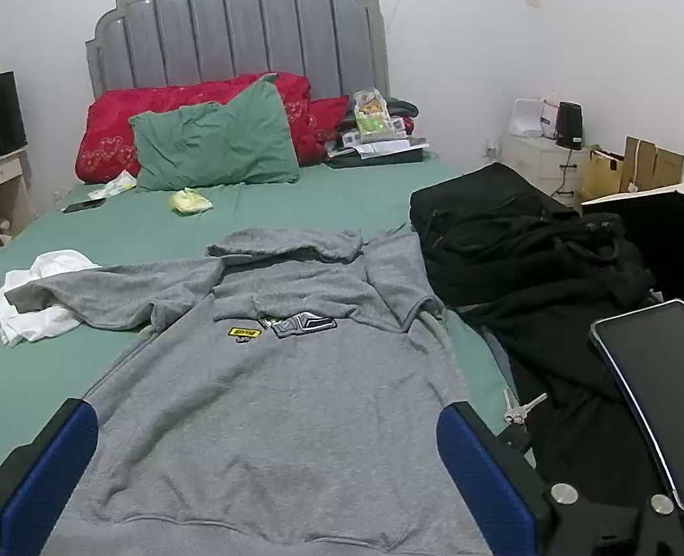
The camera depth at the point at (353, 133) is 142 centimeters.
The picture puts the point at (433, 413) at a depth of 39 centimeters.
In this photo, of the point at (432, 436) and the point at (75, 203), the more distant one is the point at (75, 203).
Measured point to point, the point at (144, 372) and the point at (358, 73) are 169 centimeters apart.
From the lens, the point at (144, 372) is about 45 centimeters away.
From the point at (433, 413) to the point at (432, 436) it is 3 centimeters.
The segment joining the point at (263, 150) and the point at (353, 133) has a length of 39 centimeters.
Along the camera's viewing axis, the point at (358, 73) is 171 centimeters out.
